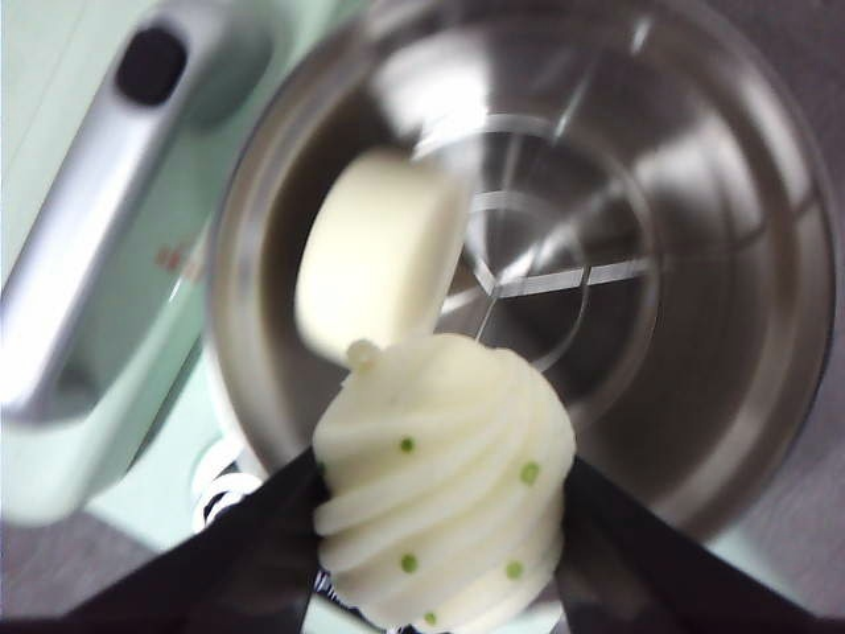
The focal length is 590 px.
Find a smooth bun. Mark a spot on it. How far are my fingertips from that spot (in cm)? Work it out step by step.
Where the fingertips would meet: at (437, 458), depth ≈ 12.3 cm
Smooth bun: at (379, 250), depth ≈ 15.7 cm
Forward = object depth - fingertip depth = 15.7 - 12.3 = 3.4 cm
Right of the fingertips ≈ -1.5 cm
Down from the fingertips ≈ -4.7 cm
Distance = √(forward² + right² + down²) = √(3.4² + (-1.5)² + (-4.7)²) = 6.0 cm
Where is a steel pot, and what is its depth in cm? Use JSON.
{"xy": [740, 173], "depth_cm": 16.4}
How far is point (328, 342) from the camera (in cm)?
16.5
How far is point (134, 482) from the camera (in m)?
0.24
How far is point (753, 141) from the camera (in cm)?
15.4
